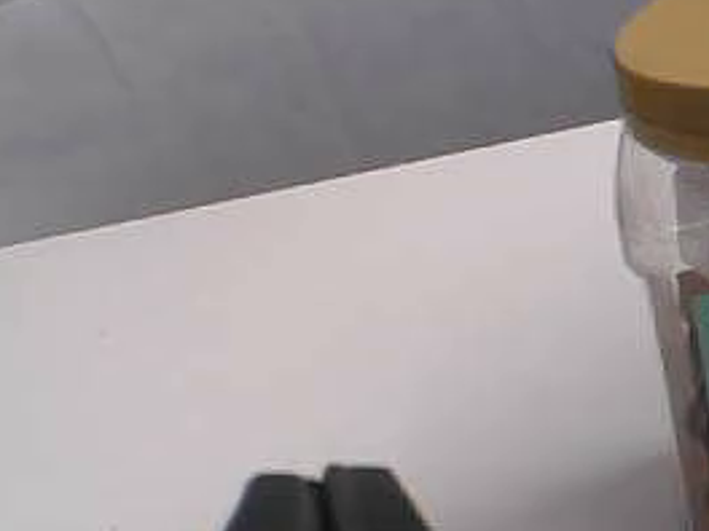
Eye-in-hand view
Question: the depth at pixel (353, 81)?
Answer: 805 millimeters from the camera.

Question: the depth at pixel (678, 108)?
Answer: 278 millimeters from the camera.

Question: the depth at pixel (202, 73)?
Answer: 807 millimeters from the camera.

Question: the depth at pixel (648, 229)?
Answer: 305 millimeters from the camera.

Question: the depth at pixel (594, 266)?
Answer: 530 millimeters from the camera.

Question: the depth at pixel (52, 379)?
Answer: 573 millimeters from the camera.

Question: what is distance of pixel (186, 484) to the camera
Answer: Its depth is about 480 millimeters.

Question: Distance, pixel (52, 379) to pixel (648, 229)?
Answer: That's roughly 338 millimeters.

